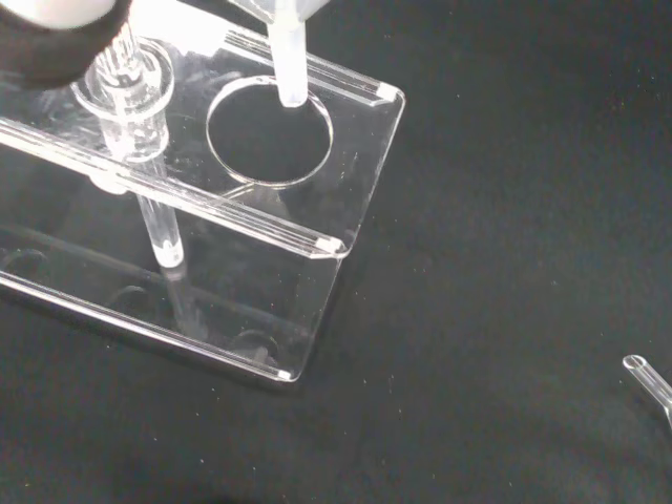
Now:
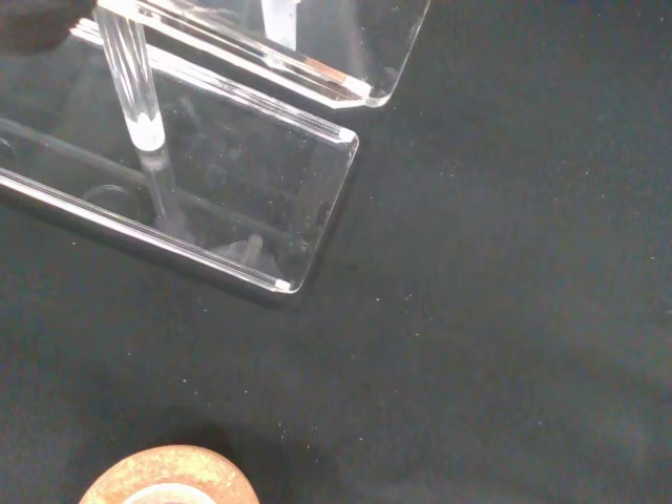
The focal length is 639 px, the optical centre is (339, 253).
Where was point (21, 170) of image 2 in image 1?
[65, 288]
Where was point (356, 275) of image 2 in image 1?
[346, 362]
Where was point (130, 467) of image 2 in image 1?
out of view
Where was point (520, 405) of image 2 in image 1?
[491, 471]
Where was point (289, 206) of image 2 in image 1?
[287, 306]
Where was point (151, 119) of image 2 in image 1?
[173, 245]
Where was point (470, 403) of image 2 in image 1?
[448, 471]
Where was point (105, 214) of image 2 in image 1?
[134, 322]
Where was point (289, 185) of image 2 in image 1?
[286, 288]
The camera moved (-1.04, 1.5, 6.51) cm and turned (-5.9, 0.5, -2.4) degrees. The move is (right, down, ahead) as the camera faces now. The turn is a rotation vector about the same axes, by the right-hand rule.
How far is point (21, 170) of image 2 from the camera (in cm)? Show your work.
Match in image 1: (65, 288)
Lens distortion: small
Corrected for the turn = (65, 288) rotated by (5.9, -0.5, 2.4) degrees = (58, 210)
Shift in y = 210 − 170 = 40 px
Pixels from centre = 210 − 253 = -43 px
Depth = (focal length × move down − pixels from centre × move ahead) ÷ shift = (639 × 1.5 − (-43) × 6.51) ÷ 40 = (958.5 − (-279.93)) ÷ 40 = 1238.43 ÷ 40 = 31.0 cm
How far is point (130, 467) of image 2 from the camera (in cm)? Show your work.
Match in image 1: out of view, so can't triangulate
Estimated depth ≈ 26.1 cm
